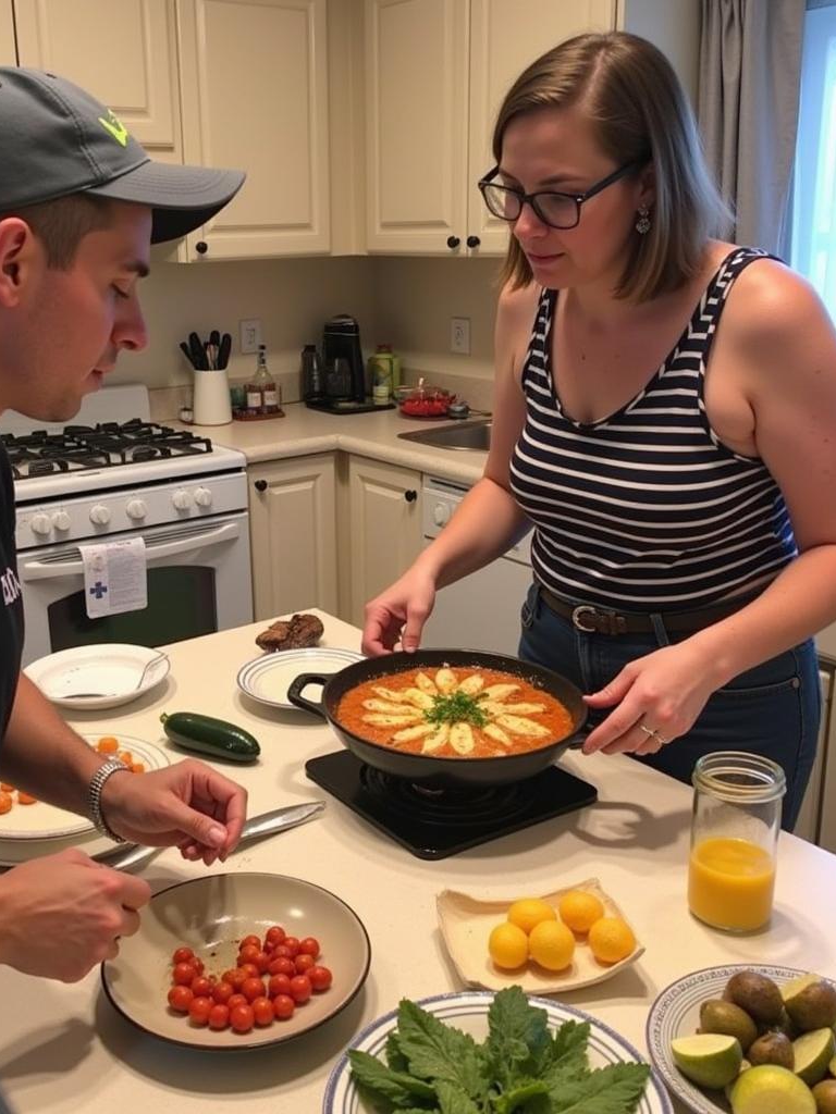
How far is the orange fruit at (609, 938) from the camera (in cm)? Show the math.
Edges: (599, 919), (624, 961)
True size ≈ 4.4 cm
Size in pixels = √((624 − 599)² + (961 − 919)²) = 49 px
Focal length ≈ 1110 px
Distance = focal length × true size ÷ size in pixels = 1110 × 4.4 ÷ 49 = 99.7 cm
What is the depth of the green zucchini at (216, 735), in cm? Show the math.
Edges: (160, 722), (260, 750)
True size ≈ 13.5 cm
Size in pixels = √((260 − 160)² + (750 − 722)²) = 104 px
Distance = focal length × true size ÷ size in pixels = 1110 × 13.5 ÷ 104 = 144.1 cm
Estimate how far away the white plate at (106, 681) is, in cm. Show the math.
Edges: (28, 676), (169, 666)
True size ≈ 21.8 cm
Size in pixels = √((169 − 28)² + (676 − 666)²) = 141 px
Distance = focal length × true size ÷ size in pixels = 1110 × 21.8 ÷ 141 = 171.6 cm
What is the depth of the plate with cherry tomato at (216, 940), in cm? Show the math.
Edges: (100, 967), (370, 967)
True size ≈ 25.0 cm
Size in pixels = 370 − 100 = 270 px
Distance = focal length × true size ÷ size in pixels = 1110 × 25.0 ÷ 270 = 102.8 cm
